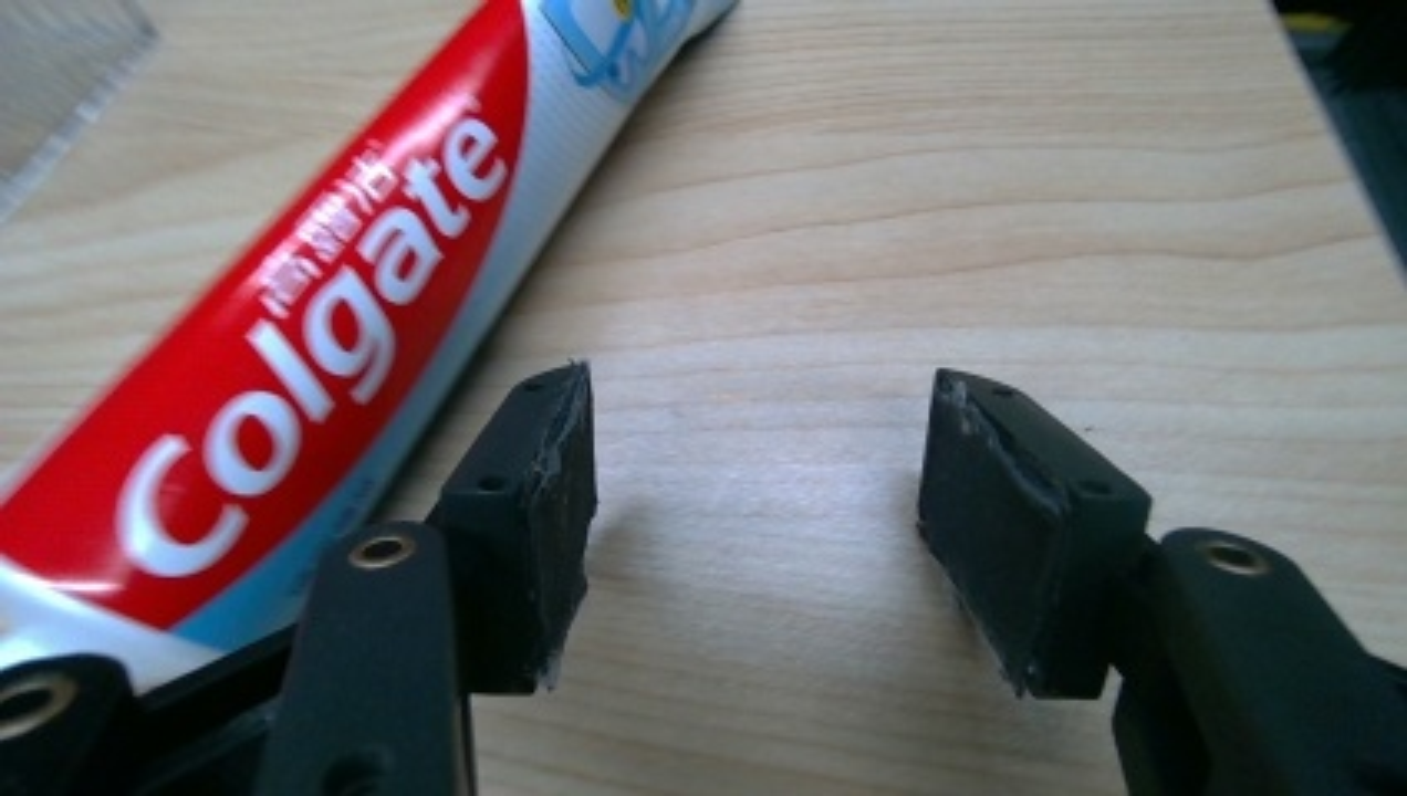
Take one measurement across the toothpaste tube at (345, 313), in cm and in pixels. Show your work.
Physical size ≈ 3.1 cm
Edge pixels: (264, 233), (435, 400)
Apparent size = √((435 − 264)² + (400 − 233)²) = 239 px
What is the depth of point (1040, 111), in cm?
14.9
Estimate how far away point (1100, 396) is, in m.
0.116
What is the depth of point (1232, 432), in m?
0.111
